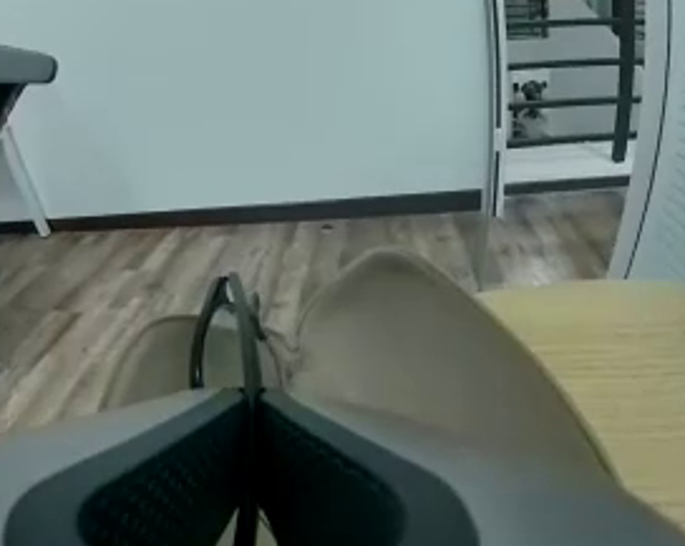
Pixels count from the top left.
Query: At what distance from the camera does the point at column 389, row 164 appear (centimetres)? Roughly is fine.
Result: The depth is 157 centimetres.
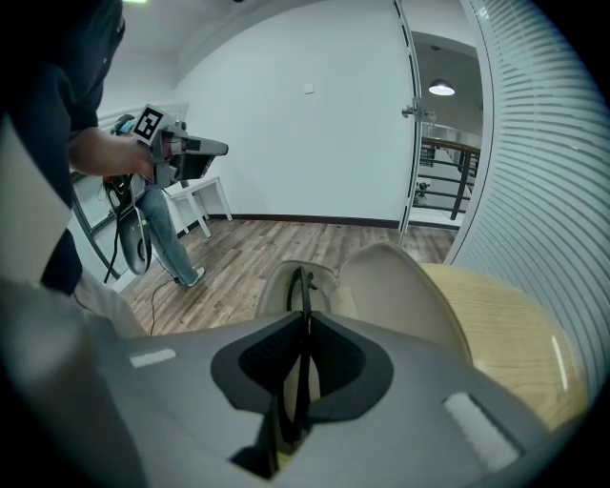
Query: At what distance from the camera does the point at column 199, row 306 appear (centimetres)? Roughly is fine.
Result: The depth is 97 centimetres.
